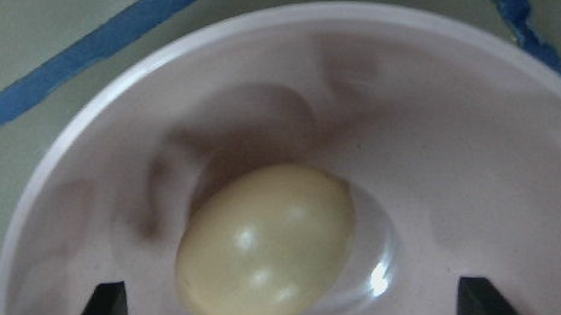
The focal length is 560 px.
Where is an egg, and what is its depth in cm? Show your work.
Position in the image: (263, 250)
Edge pixels: (214, 194), (319, 299)
Apparent size = sqrt((319 - 214)^2 + (299 - 194)^2) = 148 px
Real size: about 4.2 cm
Distance from the camera = focal length * real size / apparent size = 560 * 4.2 / 148 = 15.9 cm
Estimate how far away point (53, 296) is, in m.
0.139
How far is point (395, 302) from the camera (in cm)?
18.4
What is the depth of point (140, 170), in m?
0.166
